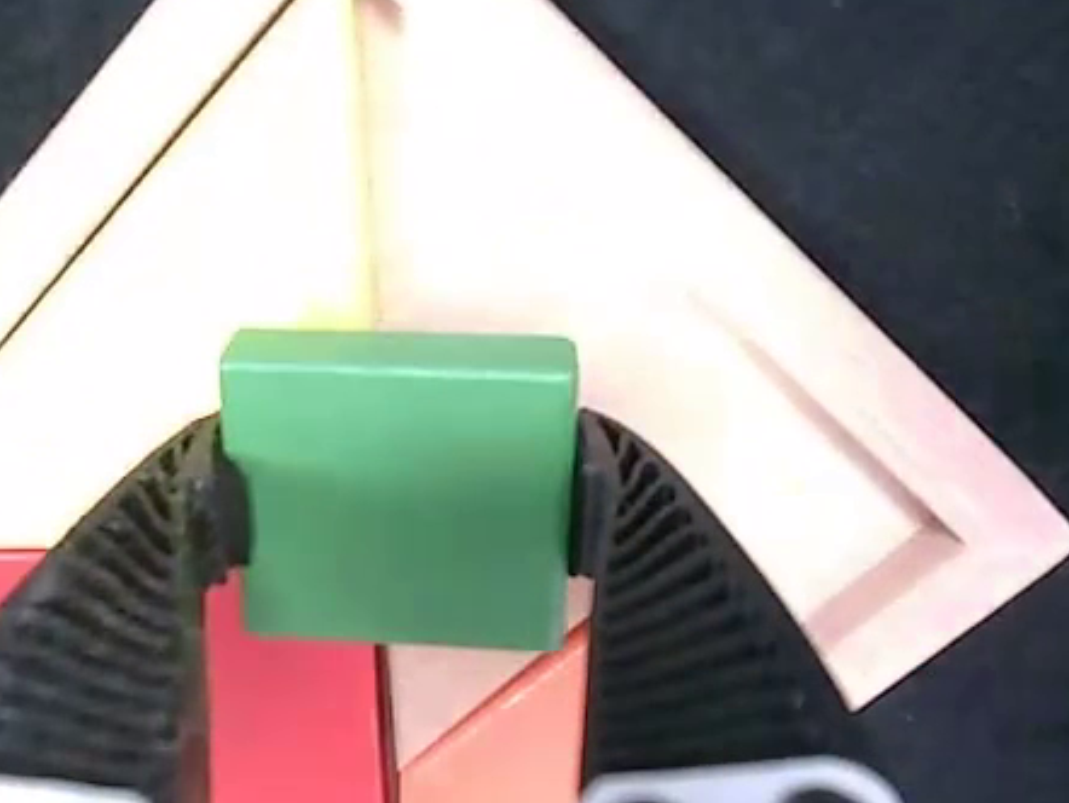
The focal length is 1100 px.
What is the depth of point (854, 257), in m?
0.13
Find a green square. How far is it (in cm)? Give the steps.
Position in the image: (407, 460)
Edges: (246, 484), (568, 493)
Size in pixels = √((568 − 246)² + (493 − 484)²) = 322 px
True size ≈ 3.6 cm
Depth = focal length × true size ÷ size in pixels = 1100 × 3.6 ÷ 322 = 12.3 cm
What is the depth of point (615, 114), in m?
0.12
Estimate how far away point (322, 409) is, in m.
0.12
